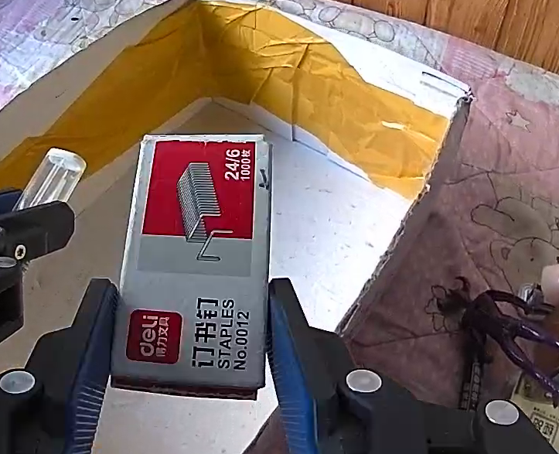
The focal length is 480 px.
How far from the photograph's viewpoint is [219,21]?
33.7cm

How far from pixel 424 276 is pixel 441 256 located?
0.076 ft

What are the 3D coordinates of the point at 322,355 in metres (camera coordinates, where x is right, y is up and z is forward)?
(0.009, -0.026, 0.095)

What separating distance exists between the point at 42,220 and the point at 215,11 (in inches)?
9.59

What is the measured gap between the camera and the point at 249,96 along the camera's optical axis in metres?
0.382

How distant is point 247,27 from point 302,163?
11.6 centimetres

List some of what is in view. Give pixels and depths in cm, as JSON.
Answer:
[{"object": "white box", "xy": [344, 78], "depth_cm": 31.1}]

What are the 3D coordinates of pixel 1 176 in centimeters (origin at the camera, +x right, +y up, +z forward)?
(-17.7, 2.9, 26.7)

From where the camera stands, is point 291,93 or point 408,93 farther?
point 291,93

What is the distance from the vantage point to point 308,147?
1.274ft

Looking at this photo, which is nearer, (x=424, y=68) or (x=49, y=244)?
(x=49, y=244)

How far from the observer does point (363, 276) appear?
0.324m

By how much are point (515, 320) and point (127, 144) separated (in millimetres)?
311

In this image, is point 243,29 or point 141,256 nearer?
point 141,256

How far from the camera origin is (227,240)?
119 millimetres

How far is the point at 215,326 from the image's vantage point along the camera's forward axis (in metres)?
0.111

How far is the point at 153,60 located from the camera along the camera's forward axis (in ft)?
1.101

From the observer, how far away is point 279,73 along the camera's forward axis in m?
0.341
